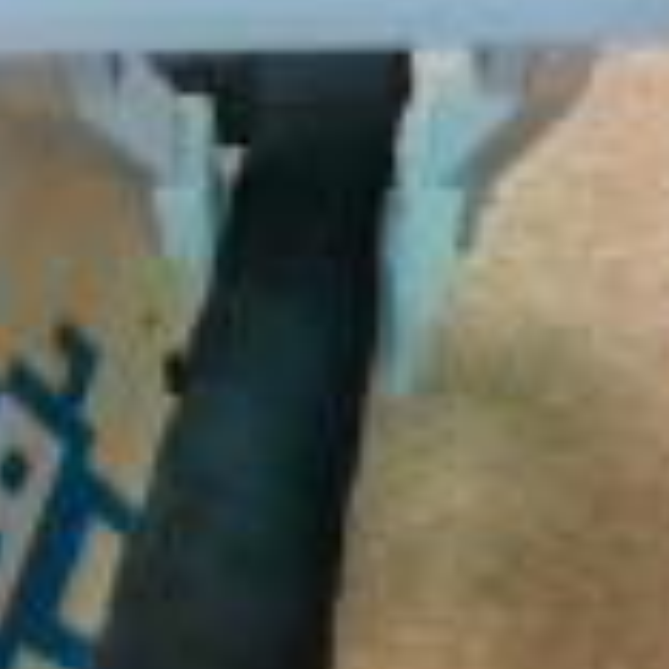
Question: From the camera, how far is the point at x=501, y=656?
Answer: 24 centimetres

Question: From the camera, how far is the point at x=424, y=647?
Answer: 25 centimetres

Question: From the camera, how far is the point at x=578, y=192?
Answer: 32 centimetres

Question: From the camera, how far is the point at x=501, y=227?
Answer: 32 centimetres

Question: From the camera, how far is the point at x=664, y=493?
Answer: 26 centimetres

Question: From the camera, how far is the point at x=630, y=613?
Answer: 24 centimetres

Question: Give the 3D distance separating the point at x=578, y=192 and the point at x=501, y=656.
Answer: 16 centimetres

